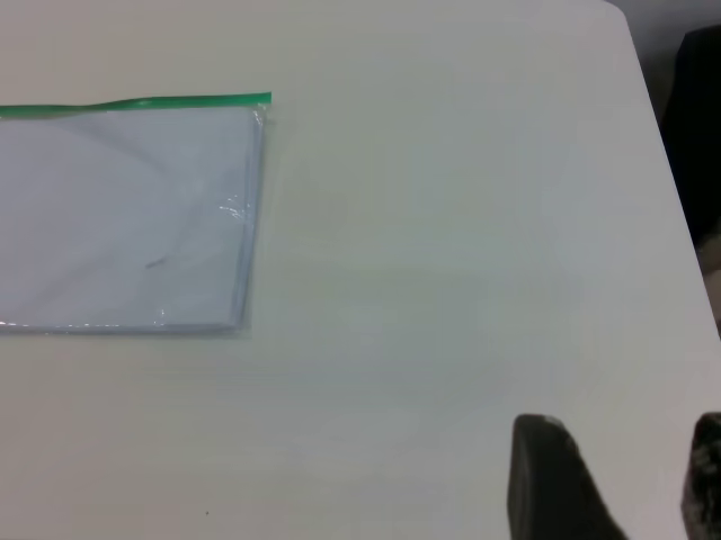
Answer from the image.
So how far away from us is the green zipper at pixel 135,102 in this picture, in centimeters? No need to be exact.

Roughly 64 cm.

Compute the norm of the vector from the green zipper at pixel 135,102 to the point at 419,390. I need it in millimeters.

Roughly 374 mm.

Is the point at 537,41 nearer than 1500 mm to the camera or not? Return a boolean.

True

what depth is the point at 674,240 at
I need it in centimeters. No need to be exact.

Roughly 57 cm.

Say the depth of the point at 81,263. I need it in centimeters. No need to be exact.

Roughly 55 cm.

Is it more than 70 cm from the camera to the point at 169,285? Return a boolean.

False

